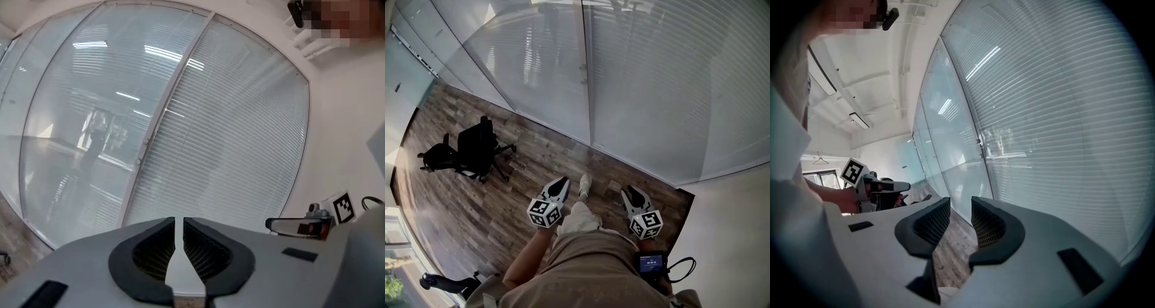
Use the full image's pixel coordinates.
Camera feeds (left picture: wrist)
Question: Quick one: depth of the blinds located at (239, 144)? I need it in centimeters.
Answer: Approximately 67.7 cm.

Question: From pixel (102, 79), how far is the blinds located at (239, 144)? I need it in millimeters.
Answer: I'd say 927 mm.

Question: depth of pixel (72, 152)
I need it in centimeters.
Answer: Approximately 46.9 cm.

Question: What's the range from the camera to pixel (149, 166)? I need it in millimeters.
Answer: That's 577 mm.

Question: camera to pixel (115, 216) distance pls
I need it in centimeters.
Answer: The camera is 52.2 cm from pixel (115, 216).

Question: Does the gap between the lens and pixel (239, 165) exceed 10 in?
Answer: yes

